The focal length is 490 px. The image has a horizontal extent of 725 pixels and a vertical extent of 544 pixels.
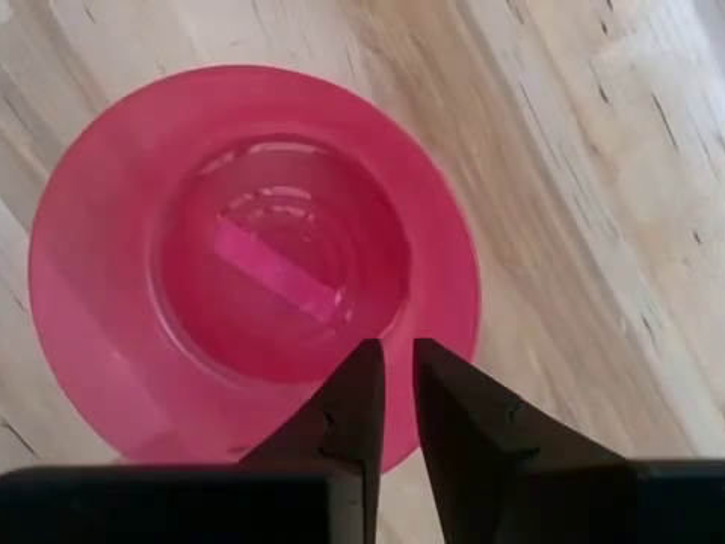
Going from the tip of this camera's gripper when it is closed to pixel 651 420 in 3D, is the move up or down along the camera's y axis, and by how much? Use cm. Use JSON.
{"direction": "down", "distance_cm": 3.8}

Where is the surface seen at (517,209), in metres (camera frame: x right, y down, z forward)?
(0.054, -0.022, 0.170)

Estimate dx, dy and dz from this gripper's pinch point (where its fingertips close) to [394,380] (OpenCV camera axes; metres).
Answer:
(0.000, 0.017, 0.053)

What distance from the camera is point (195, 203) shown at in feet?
0.55

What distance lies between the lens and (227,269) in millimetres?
174

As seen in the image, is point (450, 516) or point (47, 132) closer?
point (450, 516)

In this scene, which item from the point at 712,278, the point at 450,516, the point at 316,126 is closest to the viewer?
the point at 450,516

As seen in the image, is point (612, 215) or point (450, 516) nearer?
point (450, 516)

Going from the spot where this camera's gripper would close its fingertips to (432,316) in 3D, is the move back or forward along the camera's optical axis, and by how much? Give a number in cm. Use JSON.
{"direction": "forward", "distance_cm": 6.1}

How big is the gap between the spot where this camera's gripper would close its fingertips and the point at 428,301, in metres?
0.06

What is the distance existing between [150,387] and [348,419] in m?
0.12

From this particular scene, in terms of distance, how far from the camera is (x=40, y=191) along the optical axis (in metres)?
0.17

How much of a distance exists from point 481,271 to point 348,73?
0.08 m

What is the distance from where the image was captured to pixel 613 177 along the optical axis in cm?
16.7

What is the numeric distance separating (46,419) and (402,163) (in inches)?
6.76

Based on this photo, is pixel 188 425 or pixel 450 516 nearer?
pixel 450 516

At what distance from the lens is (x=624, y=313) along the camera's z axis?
17.7 centimetres

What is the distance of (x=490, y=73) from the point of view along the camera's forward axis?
0.16m

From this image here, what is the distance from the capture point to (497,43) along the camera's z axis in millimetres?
158

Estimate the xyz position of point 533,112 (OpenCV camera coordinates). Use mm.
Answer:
(57, -53, 163)

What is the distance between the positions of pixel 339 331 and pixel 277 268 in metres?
0.03

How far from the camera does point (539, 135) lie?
164 mm

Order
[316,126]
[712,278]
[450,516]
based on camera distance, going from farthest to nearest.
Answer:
[712,278]
[316,126]
[450,516]

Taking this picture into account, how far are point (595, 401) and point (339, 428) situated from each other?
15.3 centimetres

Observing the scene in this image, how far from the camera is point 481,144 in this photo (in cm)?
16.6

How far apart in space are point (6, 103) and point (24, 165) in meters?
0.02

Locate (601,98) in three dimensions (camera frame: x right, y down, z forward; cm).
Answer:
(7.9, -5.7, 16.1)
